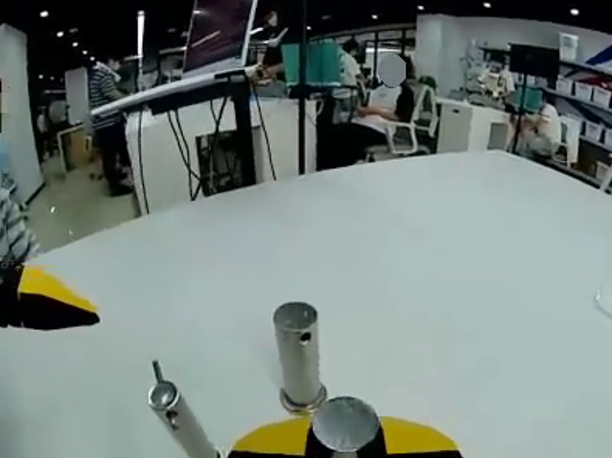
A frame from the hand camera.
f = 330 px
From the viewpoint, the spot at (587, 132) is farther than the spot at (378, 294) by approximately 3.023 m.
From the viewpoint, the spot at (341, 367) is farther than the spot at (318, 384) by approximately 0.030 m.
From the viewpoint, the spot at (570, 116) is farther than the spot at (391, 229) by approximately 3.146 m.
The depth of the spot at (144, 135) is 1.748 m.
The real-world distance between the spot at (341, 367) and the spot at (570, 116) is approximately 5.418 m.
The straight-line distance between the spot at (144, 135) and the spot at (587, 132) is 5.252 m.
